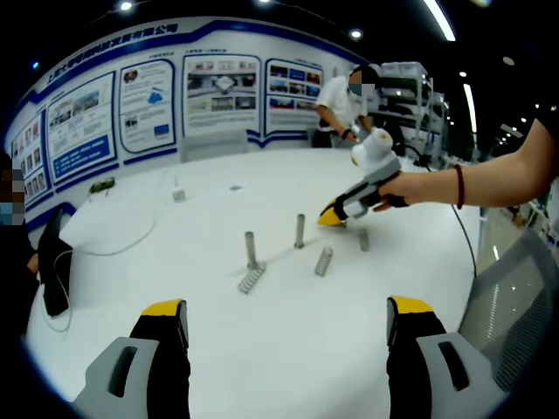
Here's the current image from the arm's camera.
<question>What's the as-the-crow-flies distance from the spot at (255, 120) to the spot at (304, 167)?
A) 100.2 cm
B) 169.8 cm</question>
<answer>B</answer>
<question>I need to know if the spot at (203, 237) is closer than 40 cm to the camera.
A) Yes
B) No</question>
<answer>A</answer>
<question>how far away is the spot at (255, 120) from the camera in this shot
A) 210.4 cm
B) 393.8 cm</question>
<answer>A</answer>
